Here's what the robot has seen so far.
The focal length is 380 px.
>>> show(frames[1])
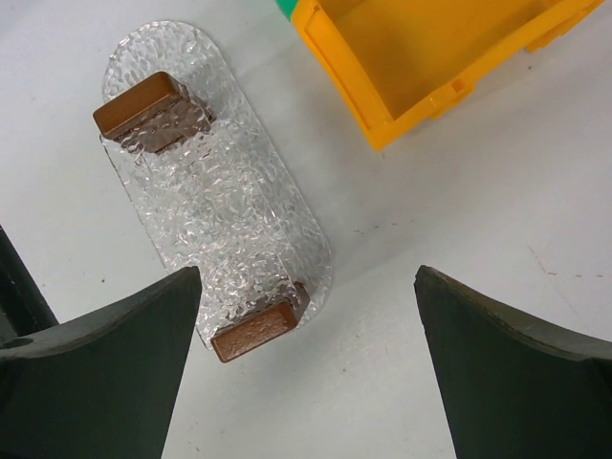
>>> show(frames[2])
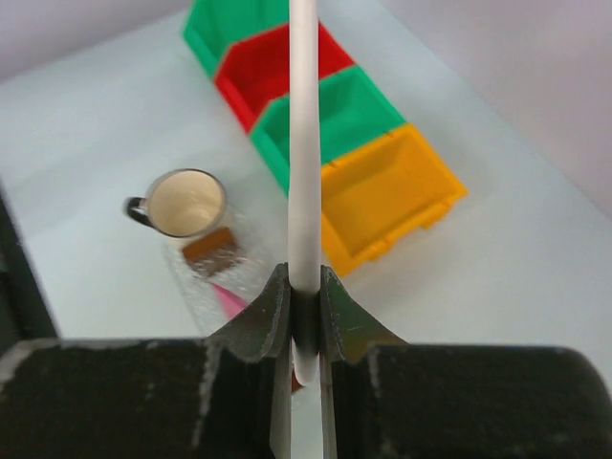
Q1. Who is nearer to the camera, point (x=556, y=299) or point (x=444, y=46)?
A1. point (x=556, y=299)

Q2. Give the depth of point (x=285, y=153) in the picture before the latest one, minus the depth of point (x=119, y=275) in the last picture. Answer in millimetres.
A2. -156

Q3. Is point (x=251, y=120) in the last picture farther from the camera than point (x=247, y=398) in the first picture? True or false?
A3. true

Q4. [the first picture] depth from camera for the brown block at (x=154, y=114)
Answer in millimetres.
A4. 257

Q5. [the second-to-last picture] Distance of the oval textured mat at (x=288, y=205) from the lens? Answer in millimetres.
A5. 320

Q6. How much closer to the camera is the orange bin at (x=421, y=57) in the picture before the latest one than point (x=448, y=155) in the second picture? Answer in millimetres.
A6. 259

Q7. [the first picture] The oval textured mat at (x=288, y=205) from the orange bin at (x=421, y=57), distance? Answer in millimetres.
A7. 162

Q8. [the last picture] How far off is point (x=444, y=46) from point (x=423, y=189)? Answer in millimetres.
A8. 278

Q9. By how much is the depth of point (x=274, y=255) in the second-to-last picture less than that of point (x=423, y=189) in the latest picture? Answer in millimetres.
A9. 196

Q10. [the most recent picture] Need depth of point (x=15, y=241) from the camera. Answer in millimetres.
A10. 494

